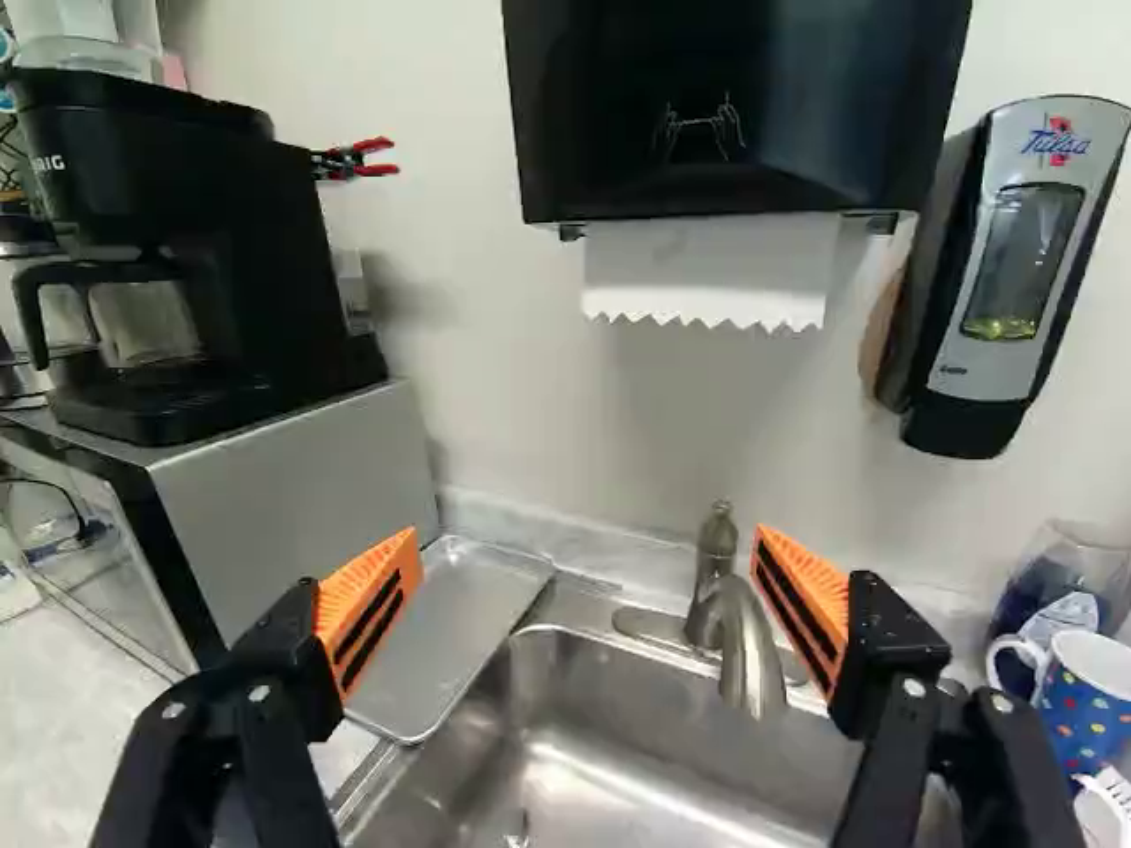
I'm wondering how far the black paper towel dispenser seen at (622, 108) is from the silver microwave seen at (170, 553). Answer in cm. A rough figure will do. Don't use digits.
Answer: Fifty-five centimetres
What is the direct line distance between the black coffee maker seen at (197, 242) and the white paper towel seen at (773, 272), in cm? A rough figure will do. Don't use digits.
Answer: Fifty-four centimetres
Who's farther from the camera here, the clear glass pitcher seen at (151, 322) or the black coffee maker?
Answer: The clear glass pitcher
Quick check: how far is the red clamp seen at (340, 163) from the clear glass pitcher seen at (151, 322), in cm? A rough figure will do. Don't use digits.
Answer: Thirty centimetres
